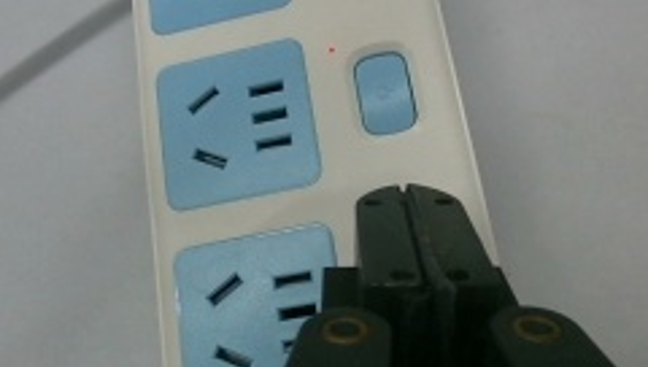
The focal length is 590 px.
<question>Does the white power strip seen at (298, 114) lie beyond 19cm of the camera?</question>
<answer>no</answer>
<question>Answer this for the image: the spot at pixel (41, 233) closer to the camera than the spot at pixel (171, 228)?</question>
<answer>no</answer>
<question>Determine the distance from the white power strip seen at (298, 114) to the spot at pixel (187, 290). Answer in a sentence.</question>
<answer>The distance from the white power strip seen at (298, 114) to the spot at pixel (187, 290) is 4.4cm.</answer>
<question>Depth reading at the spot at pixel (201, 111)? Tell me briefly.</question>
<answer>The spot at pixel (201, 111) sits 13.3cm from the camera.</answer>
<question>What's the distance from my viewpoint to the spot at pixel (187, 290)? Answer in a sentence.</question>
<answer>The spot at pixel (187, 290) lies at roughly 12.4cm from the camera.</answer>
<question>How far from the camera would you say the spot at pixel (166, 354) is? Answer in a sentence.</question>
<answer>The camera sees the spot at pixel (166, 354) at a depth of 12.2cm.</answer>
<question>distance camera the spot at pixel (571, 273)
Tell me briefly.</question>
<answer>The spot at pixel (571, 273) sits 13.8cm from the camera.</answer>
